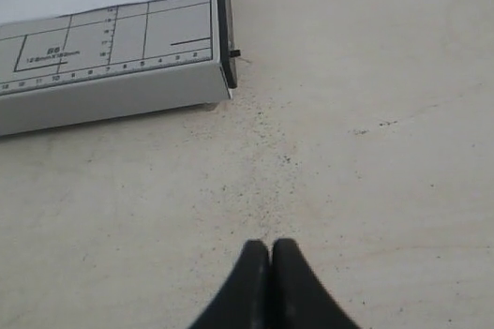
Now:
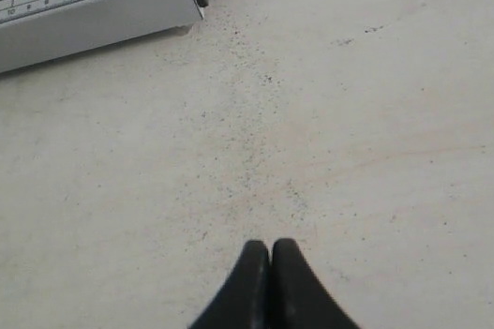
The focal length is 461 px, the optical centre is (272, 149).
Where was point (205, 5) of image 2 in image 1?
[234, 86]
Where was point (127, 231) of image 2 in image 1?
[141, 298]
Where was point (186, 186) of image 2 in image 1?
[201, 258]
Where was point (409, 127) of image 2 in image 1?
[418, 220]
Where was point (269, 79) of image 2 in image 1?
[288, 160]
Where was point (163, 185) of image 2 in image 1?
[179, 254]
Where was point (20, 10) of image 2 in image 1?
[64, 77]
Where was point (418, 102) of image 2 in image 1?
[427, 197]
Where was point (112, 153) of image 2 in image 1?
[132, 217]
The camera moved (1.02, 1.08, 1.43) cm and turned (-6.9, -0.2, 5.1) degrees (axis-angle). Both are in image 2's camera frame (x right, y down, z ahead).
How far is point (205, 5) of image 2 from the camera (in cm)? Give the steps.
In image 1: (234, 86)
Lens distortion: small
With the camera's turn undone = (234, 86) rotated by (6.9, 0.2, -5.1) degrees = (227, 32)
Shift in y = 32 - 5 = 27 px
Pixels from centre = 32 - 149 = -117 px
Depth = (focal length * move down - pixels from centre * move ahead) / shift = (461 * 1.08 - (-117) * 1.43) / 27 = (497.88 - (-167.31)) / 27 = 665.19 / 27 = 24.6 cm
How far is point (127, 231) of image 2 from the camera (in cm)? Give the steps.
In image 1: (141, 298)
Lens distortion: small
With the camera's turn undone = (141, 298) rotated by (6.9, 0.2, -5.1) degrees = (158, 249)
Shift in x = 158 - 127 = 31 px
Pixels from centre = 158 - 272 = -114 px
Depth = (focal length * move right - pixels from centre * move ahead) / shift = (461 * 1.02 - (-114) * 1.43) / 31 = (470.22 - (-163.02)) / 31 = 633.24 / 31 = 20.4 cm
